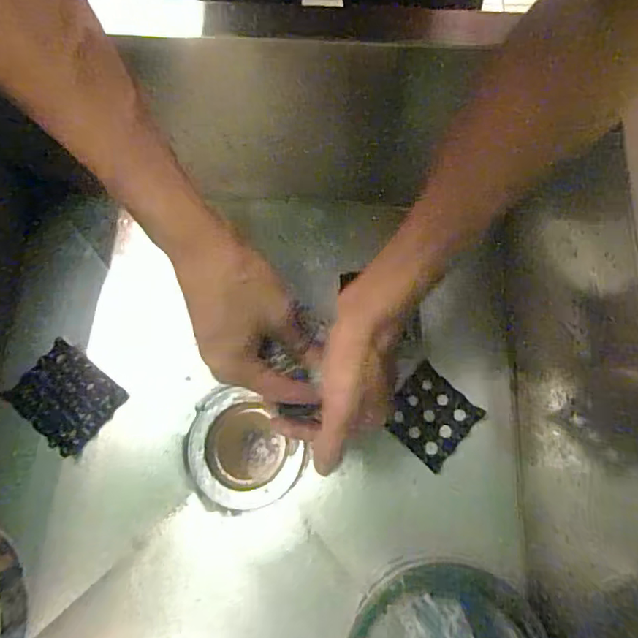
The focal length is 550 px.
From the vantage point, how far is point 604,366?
49.0 cm

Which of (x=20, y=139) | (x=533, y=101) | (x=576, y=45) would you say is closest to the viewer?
(x=576, y=45)

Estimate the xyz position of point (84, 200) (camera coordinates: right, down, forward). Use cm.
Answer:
(-24.5, -12.7, 57.0)

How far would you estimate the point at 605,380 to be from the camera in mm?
488

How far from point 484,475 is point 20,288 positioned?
1.533 ft

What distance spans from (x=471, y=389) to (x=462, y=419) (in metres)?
0.039

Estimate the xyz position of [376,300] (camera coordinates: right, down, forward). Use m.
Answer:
(0.041, -0.016, 0.394)

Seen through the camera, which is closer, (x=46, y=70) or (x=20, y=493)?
(x=46, y=70)

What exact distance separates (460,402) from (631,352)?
0.154 metres

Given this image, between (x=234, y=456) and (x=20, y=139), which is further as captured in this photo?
(x=234, y=456)

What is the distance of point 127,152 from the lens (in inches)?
13.03

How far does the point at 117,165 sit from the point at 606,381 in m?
0.432

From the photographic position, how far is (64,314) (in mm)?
552

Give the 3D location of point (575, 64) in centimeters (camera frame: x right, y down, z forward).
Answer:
(15.6, -15.6, 31.3)

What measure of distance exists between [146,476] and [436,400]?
0.277m

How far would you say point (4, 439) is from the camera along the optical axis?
508 millimetres

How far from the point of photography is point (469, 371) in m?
0.557

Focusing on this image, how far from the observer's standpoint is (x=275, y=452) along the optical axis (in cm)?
59.7

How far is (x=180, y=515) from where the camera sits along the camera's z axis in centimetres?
52.6

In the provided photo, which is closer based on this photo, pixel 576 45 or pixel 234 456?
pixel 576 45

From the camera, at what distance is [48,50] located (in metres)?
0.310

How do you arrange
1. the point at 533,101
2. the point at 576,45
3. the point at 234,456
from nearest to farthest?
the point at 576,45 → the point at 533,101 → the point at 234,456

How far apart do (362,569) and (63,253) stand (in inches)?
16.14
